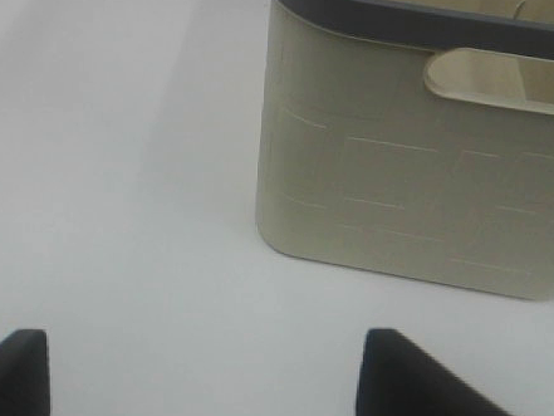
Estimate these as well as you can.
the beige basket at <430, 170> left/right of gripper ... right
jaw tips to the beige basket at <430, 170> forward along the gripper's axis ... 20 cm
